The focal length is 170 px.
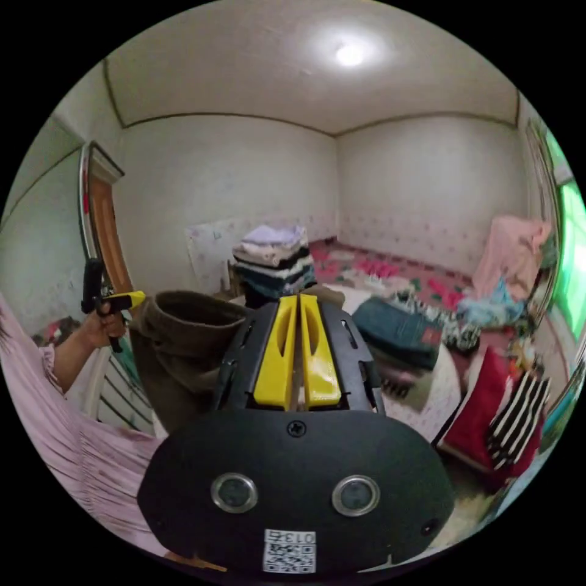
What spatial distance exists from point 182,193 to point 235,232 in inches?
33.04

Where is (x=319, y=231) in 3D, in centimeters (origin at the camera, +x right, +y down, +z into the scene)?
(41.6, -110.4, 270.8)

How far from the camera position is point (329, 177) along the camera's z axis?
2.374 meters

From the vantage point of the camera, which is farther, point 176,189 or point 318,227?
point 318,227

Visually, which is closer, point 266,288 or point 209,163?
point 266,288

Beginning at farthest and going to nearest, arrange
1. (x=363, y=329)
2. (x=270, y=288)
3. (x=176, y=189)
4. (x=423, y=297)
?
1. (x=176, y=189)
2. (x=423, y=297)
3. (x=270, y=288)
4. (x=363, y=329)

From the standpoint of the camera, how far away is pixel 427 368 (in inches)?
15.76

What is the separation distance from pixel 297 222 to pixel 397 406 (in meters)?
2.482

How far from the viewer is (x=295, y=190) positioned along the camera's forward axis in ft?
7.223

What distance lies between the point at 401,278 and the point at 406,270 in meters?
0.275

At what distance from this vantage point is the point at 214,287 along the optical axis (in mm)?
2160

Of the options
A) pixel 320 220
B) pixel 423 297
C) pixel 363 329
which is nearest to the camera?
pixel 363 329

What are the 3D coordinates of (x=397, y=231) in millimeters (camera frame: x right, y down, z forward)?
(1427, -923, 2007)

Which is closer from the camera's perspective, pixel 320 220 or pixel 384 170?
pixel 384 170

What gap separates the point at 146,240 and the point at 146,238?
0.071 ft

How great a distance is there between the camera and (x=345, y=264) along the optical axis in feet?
6.329

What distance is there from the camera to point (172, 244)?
66.13 inches

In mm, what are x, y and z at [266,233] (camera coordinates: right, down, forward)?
(-150, -342, 864)

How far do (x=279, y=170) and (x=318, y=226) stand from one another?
1.078m

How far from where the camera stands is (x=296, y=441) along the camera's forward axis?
0.042 meters

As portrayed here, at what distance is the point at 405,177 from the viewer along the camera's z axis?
1596 millimetres

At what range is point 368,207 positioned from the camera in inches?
88.28

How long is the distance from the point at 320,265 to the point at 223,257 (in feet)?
4.101
